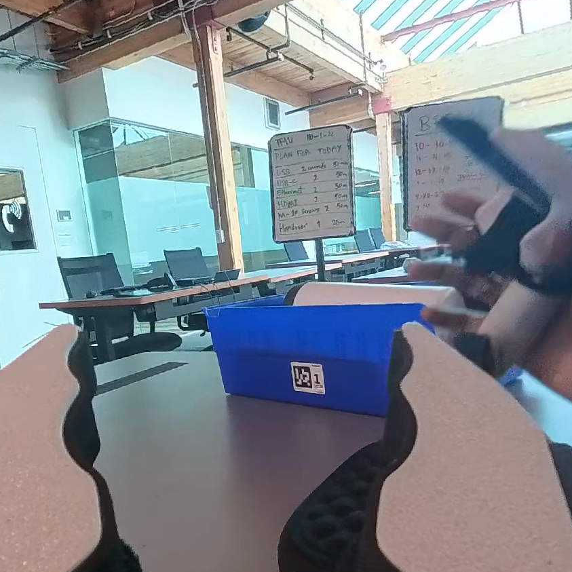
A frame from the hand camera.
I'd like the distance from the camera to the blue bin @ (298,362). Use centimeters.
53.4 centimeters

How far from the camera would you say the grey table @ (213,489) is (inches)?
13.9 inches

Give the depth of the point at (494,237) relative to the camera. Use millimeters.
333 millimeters

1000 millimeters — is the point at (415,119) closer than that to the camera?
no

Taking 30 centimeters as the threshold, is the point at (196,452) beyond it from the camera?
yes

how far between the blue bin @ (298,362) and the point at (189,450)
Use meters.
0.145 meters

